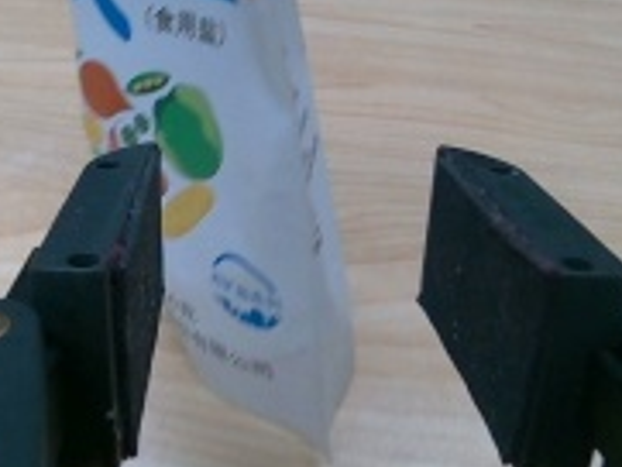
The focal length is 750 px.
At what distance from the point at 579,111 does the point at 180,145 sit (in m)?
0.189

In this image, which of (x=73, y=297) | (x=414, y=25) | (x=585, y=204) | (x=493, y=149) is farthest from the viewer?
(x=414, y=25)

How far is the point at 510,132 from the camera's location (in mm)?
276

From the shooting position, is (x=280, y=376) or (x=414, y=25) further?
(x=414, y=25)

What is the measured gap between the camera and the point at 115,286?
74 mm

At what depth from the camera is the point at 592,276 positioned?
0.076 metres

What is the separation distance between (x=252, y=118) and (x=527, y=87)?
0.638ft

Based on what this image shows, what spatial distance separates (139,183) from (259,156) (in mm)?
47

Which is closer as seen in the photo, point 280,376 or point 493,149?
point 280,376

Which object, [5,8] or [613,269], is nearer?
[613,269]

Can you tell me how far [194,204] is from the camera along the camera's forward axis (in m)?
0.151

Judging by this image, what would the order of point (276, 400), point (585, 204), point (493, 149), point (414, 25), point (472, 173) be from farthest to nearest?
point (414, 25) > point (493, 149) > point (585, 204) > point (276, 400) > point (472, 173)

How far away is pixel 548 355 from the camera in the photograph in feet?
0.259

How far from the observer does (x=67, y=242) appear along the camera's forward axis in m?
0.077

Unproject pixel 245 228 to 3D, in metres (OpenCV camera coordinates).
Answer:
(-0.013, -0.001, 0.145)

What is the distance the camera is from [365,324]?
0.678 feet

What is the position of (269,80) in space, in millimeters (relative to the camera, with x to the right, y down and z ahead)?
(-7, -26, 127)

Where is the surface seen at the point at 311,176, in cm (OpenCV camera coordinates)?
(0.0, -1.0, 12.7)

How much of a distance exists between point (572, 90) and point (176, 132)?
0.658ft

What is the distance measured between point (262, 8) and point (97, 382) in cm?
6.8

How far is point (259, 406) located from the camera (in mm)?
164

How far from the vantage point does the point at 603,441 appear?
0.256 ft

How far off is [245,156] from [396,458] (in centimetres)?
8.1
